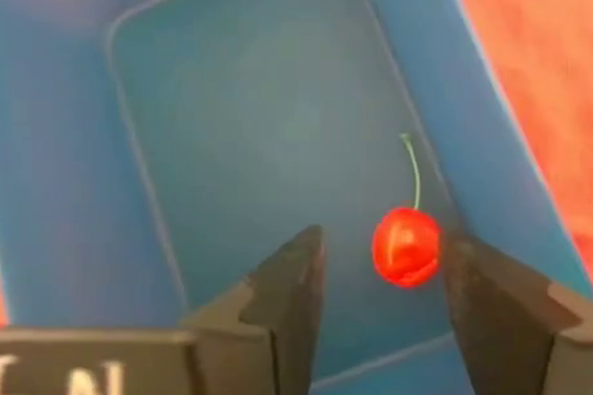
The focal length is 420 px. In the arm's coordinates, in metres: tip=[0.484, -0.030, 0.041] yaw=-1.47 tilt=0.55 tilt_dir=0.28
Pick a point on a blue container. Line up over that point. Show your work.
Blue container: pixel (193, 91)
Where the gripper would land: (379, 257)
Offset right in the picture ≈ -0.076 m
Offset up in the picture ≈ 0.067 m
Picture right, in the arm's axes = (cos(yaw), sin(yaw)) = (cos(-1.47), sin(-1.47)) = (0.101, -0.995)
Picture up, in the arm's axes = (-sin(yaw), cos(yaw)) = (0.995, 0.101)
Move = offset right · picture right + offset up · picture up = -0.076 · (0.101, -0.995) + 0.067 · (0.995, 0.101) = (0.059, 0.082) m
Goal = tip + move = (0.484, -0.030) + (0.059, 0.082) = (0.543, 0.052) m
Distance to move = √(0.059² + 0.082²) = 0.101 m
Lined up before the move (within 0.02 m)? 0.101 ≥ 0.02, so no
